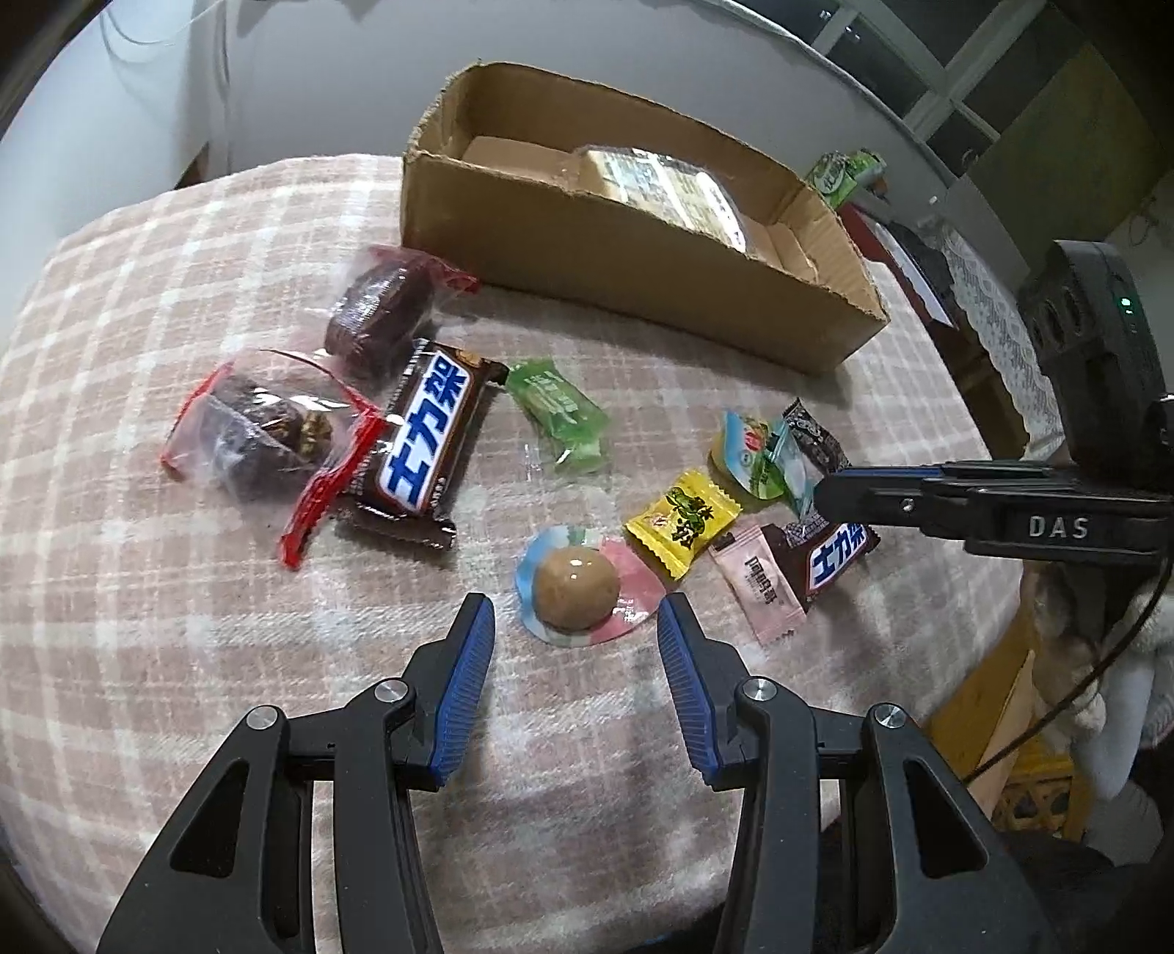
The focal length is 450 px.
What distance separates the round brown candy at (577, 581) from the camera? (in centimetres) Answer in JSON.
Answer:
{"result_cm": 13.6}
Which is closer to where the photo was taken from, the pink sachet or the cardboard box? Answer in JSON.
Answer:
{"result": "cardboard box"}
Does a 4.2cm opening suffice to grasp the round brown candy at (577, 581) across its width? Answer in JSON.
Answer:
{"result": true}
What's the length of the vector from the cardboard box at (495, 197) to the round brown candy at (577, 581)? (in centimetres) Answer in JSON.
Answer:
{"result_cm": 13.9}
